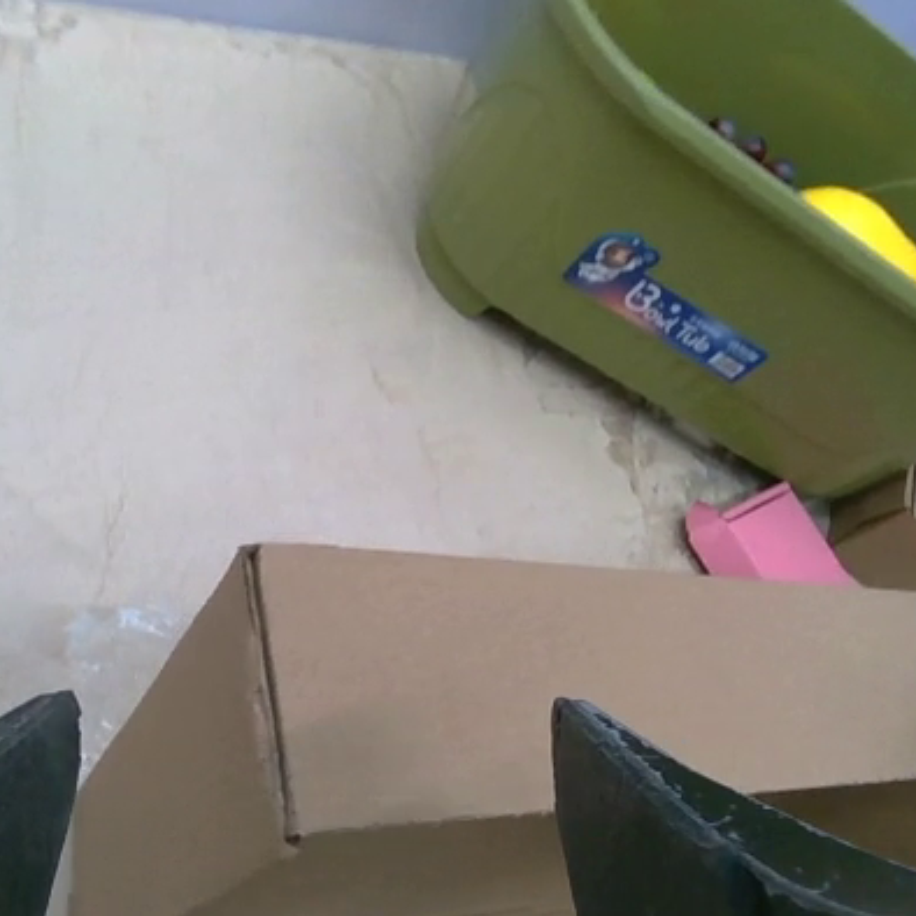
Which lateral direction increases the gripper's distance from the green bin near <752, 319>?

left

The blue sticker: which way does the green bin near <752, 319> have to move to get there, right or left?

left

